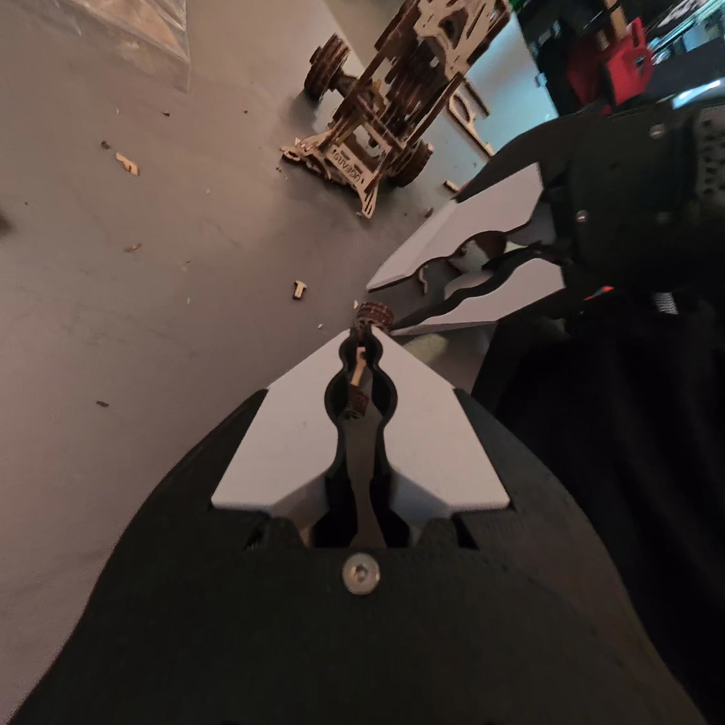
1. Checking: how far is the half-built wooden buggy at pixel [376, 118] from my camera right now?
around 162 mm
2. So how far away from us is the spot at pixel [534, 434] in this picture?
around 239 mm
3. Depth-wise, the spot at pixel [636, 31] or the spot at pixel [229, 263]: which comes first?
the spot at pixel [229, 263]
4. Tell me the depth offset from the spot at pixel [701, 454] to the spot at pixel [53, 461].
around -68 mm
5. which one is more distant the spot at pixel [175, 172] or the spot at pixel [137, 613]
the spot at pixel [175, 172]
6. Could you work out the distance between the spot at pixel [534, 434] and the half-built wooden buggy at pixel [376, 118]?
around 239 mm
